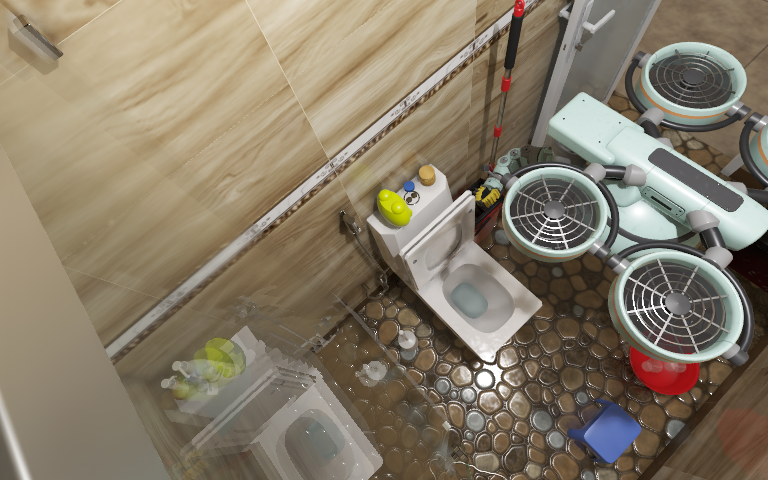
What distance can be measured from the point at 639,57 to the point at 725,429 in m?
1.503

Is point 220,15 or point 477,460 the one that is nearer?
point 220,15

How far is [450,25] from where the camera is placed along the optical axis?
110.7cm

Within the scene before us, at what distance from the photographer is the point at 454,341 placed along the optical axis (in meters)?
2.145

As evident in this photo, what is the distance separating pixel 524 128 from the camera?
2097 millimetres

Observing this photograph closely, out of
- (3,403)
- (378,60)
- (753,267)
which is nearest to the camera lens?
(3,403)

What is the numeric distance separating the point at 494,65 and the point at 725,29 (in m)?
2.325

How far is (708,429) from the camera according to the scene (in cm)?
166.2

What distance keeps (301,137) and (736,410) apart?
6.599 feet

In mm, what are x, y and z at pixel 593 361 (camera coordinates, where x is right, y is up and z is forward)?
(1067, -619, 1999)

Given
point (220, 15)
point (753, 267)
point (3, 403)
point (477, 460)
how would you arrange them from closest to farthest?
point (3, 403), point (220, 15), point (753, 267), point (477, 460)

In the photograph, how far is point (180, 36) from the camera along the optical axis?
2.149 feet

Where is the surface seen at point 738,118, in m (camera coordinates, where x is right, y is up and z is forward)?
(0.892, 0.306, 0.987)

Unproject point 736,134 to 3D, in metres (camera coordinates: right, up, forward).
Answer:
(2.084, 0.624, 2.320)

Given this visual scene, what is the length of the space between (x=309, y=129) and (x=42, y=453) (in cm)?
98.3

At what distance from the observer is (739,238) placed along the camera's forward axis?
34.32 inches

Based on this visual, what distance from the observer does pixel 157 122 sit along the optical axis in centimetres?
72.7

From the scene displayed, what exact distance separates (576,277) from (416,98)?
1.487 metres

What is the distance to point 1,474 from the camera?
0.274 ft

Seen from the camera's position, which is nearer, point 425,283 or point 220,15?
point 220,15

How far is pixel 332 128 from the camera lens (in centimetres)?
106.5

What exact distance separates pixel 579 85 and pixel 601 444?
1.657 metres

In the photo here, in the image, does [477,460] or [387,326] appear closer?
[477,460]
